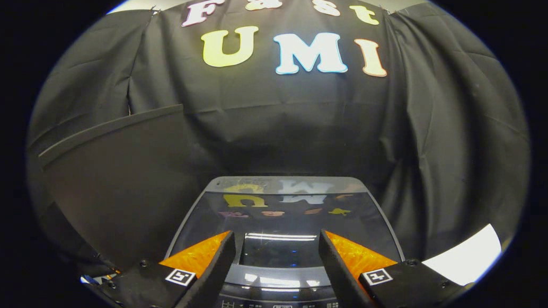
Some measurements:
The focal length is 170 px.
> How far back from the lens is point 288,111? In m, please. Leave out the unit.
0.804
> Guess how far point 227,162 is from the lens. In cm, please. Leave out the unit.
89.5
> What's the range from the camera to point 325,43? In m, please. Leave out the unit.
0.677
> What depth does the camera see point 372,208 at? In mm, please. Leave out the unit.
283
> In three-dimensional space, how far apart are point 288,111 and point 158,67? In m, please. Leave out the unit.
0.826
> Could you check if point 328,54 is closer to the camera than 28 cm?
no
